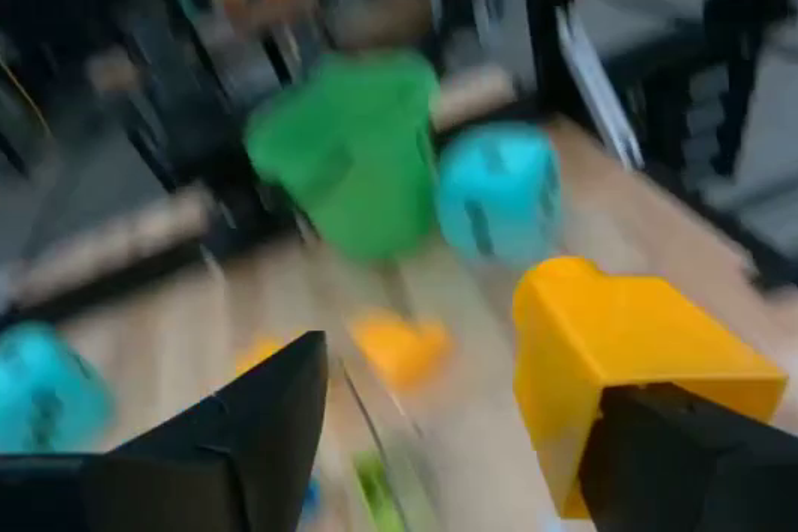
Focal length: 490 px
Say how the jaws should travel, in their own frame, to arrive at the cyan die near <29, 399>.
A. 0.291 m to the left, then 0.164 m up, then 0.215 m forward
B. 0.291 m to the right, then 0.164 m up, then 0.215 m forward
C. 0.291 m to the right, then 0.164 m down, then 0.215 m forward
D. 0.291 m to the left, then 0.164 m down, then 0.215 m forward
D

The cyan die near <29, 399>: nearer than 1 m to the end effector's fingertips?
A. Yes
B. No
A

